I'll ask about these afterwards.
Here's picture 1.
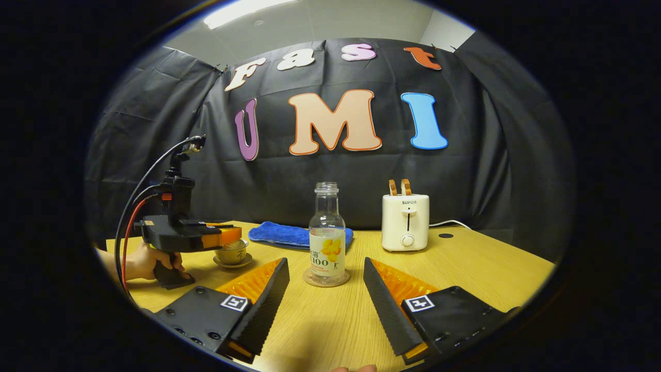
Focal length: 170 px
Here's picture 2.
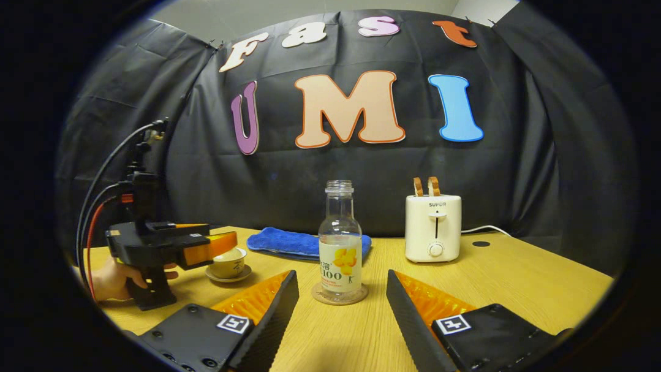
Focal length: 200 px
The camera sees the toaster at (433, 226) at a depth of 37.5 centimetres.
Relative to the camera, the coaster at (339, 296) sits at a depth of 26.6 centimetres.
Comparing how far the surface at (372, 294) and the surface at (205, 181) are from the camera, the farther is the surface at (205, 181).
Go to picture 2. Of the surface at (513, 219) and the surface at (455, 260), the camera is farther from the surface at (513, 219).
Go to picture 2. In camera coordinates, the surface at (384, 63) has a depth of 60.4 centimetres.
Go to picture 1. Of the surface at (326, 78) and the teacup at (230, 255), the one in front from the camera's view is the teacup at (230, 255).
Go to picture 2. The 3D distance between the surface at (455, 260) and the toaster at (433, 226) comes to 13.5 centimetres.
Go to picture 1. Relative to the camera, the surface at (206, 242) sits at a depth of 21.7 centimetres.
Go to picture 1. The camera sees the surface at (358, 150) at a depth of 63.4 centimetres.
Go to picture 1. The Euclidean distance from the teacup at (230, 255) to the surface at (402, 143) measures 70.2 centimetres.
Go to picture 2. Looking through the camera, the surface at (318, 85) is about 66.4 centimetres away.
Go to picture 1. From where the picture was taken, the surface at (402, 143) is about 60.0 centimetres away.
